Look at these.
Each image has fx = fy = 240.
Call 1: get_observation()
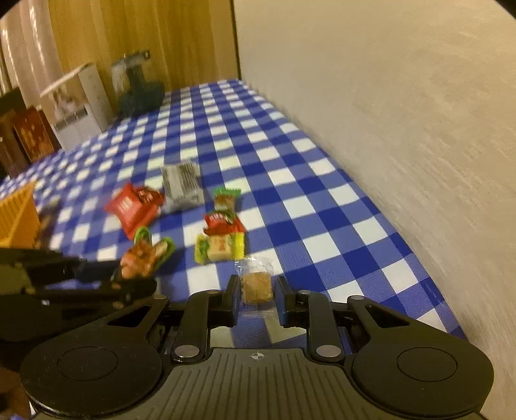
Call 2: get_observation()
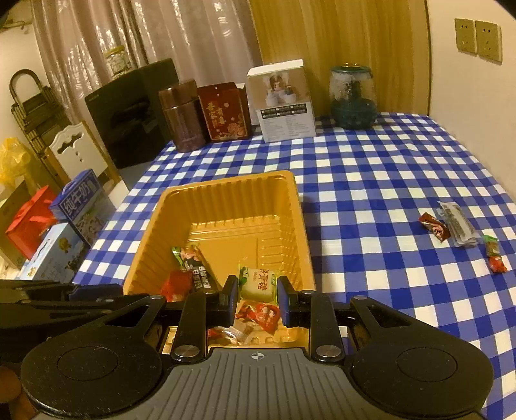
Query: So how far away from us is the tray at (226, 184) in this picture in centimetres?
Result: ~37.0 cm
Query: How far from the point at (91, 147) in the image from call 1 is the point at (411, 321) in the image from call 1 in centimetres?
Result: ~60.7 cm
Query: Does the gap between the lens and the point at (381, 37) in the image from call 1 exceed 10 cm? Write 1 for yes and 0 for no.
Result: 1
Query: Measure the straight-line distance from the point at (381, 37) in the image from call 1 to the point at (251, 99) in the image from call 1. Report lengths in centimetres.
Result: ~37.1 cm
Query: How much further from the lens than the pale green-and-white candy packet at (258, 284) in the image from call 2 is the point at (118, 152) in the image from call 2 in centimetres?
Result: ~73.5 cm
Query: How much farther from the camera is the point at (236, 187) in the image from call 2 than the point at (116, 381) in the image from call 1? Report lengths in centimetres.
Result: 33.0 cm
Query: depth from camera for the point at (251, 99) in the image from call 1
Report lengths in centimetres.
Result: ~47.8 cm
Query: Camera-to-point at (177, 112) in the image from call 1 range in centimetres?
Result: ~48.4 cm
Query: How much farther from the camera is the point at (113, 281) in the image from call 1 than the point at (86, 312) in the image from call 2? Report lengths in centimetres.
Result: 4.3 cm
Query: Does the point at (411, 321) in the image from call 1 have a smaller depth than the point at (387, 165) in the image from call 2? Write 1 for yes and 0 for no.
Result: 1
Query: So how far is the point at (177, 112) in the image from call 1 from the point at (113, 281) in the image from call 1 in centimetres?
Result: ~45.4 cm
